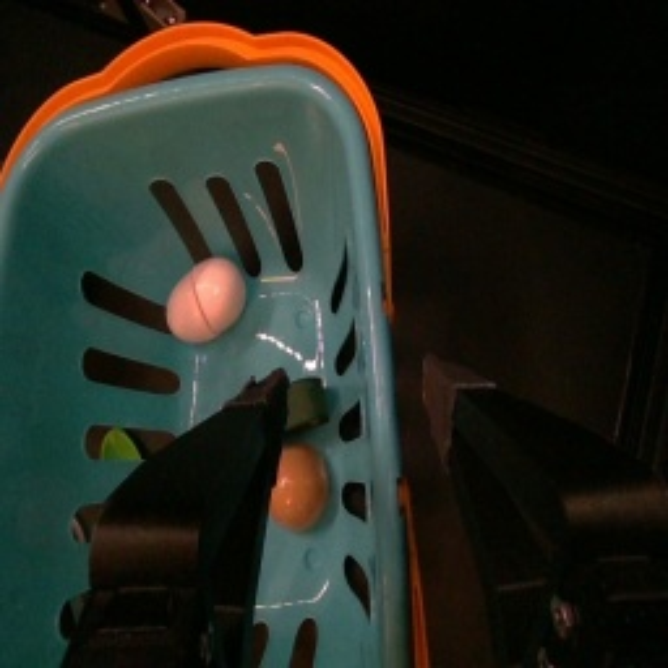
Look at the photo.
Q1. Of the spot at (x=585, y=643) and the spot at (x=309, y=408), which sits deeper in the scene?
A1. spot at (x=309, y=408)

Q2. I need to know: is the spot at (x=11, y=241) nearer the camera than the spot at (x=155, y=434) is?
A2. yes

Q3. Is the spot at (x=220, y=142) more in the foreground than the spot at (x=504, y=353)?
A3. yes

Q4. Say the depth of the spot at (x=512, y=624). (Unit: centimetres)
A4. 9.9

